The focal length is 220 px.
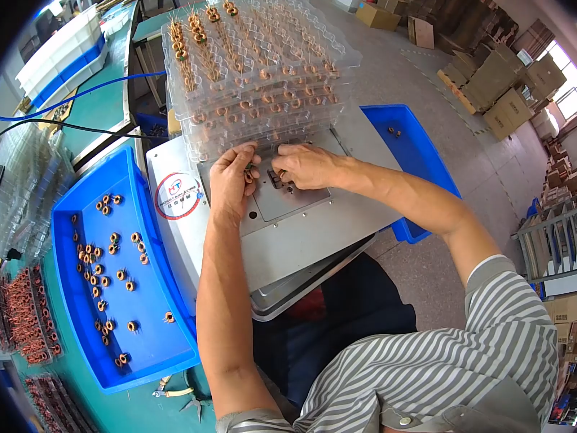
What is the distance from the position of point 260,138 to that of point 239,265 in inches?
9.07

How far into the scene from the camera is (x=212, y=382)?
22.6 centimetres

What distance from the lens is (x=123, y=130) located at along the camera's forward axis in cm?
47.0

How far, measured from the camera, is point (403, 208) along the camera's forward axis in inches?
12.51

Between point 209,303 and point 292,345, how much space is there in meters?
0.265

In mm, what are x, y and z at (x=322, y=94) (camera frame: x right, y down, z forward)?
(55, -215, 343)

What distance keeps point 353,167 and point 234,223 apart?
20.6 cm

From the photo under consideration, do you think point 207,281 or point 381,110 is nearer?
point 207,281

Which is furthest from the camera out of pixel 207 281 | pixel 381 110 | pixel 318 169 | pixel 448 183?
pixel 381 110

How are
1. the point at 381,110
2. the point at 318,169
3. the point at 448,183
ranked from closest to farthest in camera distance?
the point at 318,169 < the point at 448,183 < the point at 381,110

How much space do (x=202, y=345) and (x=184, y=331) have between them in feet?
0.140

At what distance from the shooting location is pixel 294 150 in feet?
1.169

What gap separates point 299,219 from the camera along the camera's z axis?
382mm

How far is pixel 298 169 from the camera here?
0.351 meters

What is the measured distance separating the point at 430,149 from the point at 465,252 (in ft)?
1.624

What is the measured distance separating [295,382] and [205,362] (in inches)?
9.32

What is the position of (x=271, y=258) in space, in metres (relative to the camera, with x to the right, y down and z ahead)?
(-0.028, 0.069, 0.358)

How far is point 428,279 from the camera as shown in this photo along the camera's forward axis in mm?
1103

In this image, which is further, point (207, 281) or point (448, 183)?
point (448, 183)

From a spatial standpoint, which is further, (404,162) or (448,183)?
(404,162)

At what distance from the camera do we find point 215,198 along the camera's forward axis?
32.4 centimetres

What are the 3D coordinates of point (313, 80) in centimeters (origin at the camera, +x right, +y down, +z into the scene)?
(3.8, -22.9, 32.0)

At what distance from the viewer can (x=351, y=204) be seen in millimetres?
416
